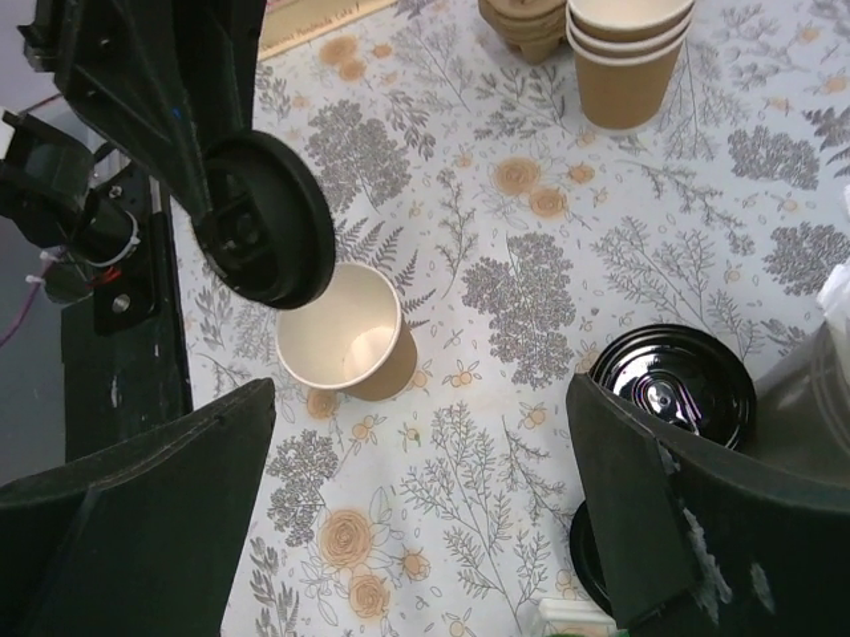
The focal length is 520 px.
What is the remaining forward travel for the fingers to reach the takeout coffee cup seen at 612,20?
11.8 inches in the pointing direction.
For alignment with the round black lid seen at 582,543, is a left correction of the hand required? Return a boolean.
False
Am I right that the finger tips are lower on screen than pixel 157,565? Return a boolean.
False.
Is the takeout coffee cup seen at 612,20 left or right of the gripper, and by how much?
Should be 5.0 inches right.
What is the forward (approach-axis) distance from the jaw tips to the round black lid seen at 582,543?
Looks like 0.8 inches.
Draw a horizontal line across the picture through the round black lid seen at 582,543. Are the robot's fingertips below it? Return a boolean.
False.
